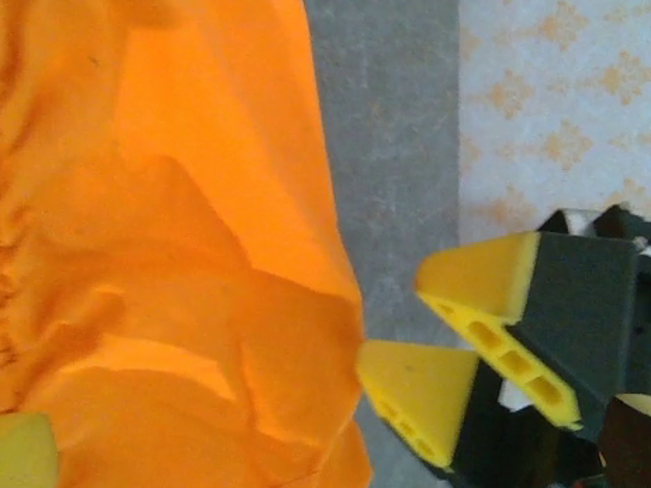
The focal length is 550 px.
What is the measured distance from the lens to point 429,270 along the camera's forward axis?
7.24 inches

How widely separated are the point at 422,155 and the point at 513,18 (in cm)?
28.4

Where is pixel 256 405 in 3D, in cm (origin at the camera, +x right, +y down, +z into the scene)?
(-2.8, 6.6, 23.0)

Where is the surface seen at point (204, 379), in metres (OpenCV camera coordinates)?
(-0.044, 0.049, 0.203)

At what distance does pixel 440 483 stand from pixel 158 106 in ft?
1.56

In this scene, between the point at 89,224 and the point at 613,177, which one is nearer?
the point at 89,224

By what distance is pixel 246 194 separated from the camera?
0.750ft

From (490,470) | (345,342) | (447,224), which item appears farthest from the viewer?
(447,224)

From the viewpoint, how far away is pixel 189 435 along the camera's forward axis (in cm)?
20.1

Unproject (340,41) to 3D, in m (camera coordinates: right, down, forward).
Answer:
(0.011, -0.140, 0.376)

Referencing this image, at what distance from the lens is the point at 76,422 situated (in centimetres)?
16.1

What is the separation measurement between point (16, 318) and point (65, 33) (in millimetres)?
82

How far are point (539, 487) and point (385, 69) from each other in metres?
0.33

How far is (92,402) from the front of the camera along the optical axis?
0.17m

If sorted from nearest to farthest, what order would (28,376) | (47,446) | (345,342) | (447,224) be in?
1. (47,446)
2. (28,376)
3. (345,342)
4. (447,224)

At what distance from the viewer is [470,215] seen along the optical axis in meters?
0.68

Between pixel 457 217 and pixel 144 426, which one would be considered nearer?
pixel 144 426

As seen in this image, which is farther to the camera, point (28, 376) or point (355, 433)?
point (355, 433)

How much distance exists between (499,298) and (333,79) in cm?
24.5

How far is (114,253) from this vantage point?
7.10 inches

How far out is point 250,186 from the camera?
0.750 ft

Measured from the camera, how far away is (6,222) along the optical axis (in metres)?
0.14

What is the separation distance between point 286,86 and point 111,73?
10.4 centimetres
